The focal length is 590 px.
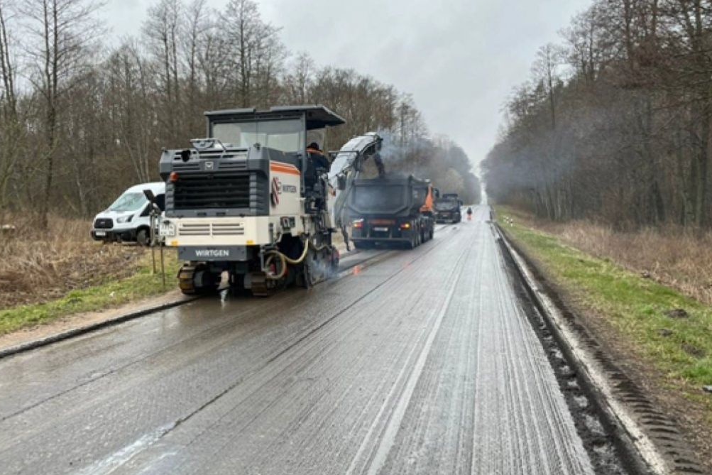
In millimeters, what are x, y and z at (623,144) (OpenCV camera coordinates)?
(12811, -4462, 28796)

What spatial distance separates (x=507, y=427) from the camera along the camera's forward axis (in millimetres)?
4393

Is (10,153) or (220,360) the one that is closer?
(220,360)

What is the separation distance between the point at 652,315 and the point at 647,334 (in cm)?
141

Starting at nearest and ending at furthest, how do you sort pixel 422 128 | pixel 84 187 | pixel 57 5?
1. pixel 57 5
2. pixel 84 187
3. pixel 422 128

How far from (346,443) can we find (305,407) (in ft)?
2.58

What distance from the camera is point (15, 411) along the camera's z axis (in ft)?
15.0

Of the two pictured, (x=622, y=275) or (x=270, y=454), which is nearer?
(x=270, y=454)

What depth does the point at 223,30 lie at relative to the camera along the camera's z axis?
31.7m

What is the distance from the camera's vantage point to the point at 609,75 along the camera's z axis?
23.6m

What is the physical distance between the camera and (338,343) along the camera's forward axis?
6972mm

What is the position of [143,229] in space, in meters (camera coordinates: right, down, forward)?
(-6.92, -0.26, 18.86)

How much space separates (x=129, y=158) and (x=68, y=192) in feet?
14.5

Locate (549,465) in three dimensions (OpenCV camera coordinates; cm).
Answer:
(121, 143, 374)

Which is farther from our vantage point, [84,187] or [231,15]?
[84,187]

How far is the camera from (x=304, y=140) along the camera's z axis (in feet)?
39.0

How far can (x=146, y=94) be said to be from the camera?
36635 millimetres

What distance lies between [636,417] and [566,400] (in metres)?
0.64

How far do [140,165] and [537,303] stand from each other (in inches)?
1222

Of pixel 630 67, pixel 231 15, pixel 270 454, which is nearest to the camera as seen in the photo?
pixel 270 454

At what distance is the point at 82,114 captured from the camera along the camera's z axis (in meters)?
36.2

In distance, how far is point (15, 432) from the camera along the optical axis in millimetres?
4151

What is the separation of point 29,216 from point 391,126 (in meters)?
28.1
